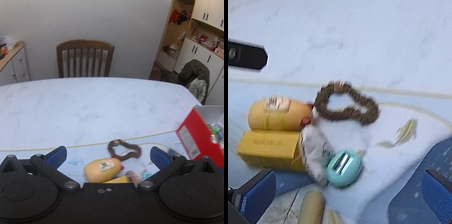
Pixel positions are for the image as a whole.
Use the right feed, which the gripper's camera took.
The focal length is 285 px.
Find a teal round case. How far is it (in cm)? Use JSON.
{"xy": [345, 163], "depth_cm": 27.6}
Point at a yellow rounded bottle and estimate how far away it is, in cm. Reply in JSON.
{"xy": [275, 114], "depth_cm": 30.1}
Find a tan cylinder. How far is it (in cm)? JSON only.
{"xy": [310, 216], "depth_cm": 24.2}
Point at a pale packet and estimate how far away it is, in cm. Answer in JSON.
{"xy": [314, 151], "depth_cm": 26.6}
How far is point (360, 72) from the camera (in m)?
0.385
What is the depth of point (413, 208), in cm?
25.1
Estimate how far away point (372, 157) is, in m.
0.296
